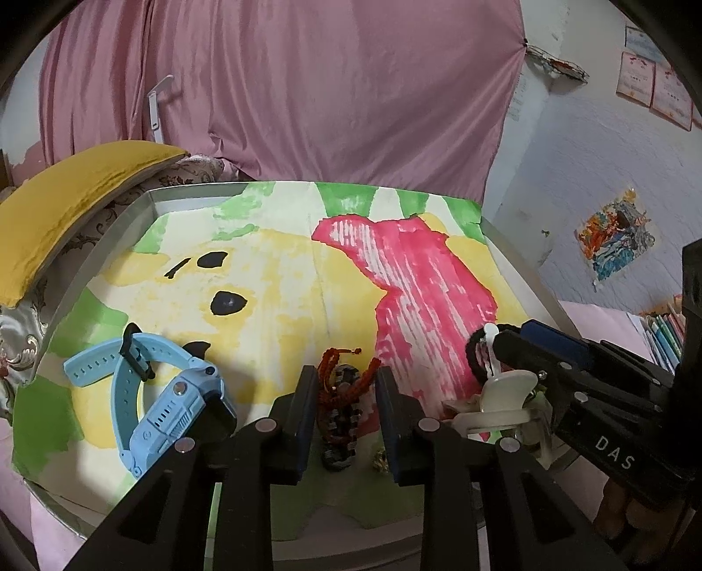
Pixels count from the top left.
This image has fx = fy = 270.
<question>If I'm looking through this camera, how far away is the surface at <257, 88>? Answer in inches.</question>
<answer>30 in or so.</answer>
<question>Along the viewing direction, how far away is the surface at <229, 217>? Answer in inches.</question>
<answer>Approximately 8 in.</answer>
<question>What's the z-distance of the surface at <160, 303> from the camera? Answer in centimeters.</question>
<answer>Roughly 14 cm from the viewpoint.</answer>
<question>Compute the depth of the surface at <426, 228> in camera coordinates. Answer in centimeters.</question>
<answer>About 25 cm from the camera.</answer>
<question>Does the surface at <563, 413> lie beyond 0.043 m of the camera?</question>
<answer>yes</answer>
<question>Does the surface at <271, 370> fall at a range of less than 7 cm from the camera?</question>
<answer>no</answer>
